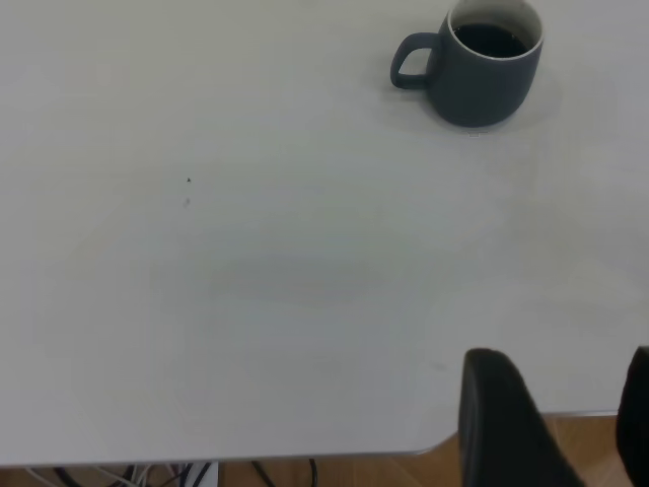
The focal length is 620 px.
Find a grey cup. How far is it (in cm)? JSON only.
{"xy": [487, 76], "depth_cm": 53.0}
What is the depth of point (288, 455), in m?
0.463
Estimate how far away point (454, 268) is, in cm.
53.1
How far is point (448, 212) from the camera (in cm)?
55.4
